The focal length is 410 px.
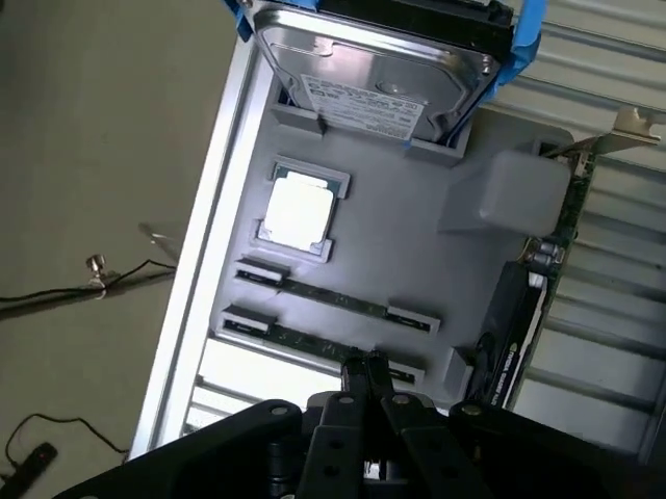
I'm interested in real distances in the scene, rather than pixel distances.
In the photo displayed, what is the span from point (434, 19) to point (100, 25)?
1431 millimetres

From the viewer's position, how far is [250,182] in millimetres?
299

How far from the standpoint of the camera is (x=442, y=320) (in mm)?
289

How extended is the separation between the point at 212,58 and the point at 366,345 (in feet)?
3.77

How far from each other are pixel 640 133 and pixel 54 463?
1.61 meters

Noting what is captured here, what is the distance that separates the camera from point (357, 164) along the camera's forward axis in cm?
29.1

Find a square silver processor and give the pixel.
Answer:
[300, 212]

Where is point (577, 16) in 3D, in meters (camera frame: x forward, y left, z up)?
(0.282, -0.170, 0.166)

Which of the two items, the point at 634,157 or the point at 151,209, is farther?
the point at 151,209

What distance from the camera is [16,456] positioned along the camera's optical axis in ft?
4.13

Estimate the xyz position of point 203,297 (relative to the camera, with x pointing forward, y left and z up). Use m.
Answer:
(0.312, 0.098, -0.033)

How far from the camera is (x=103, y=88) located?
3.982ft

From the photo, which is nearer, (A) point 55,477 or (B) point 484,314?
(B) point 484,314

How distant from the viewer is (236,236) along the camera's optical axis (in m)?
0.30

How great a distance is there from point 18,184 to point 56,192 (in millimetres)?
133

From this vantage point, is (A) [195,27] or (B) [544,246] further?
(A) [195,27]

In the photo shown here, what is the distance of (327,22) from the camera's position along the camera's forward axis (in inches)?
5.76

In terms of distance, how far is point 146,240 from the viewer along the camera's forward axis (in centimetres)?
120.8

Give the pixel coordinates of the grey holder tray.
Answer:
(467, 239)

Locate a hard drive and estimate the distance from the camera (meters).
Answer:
(374, 72), 0.171 meters
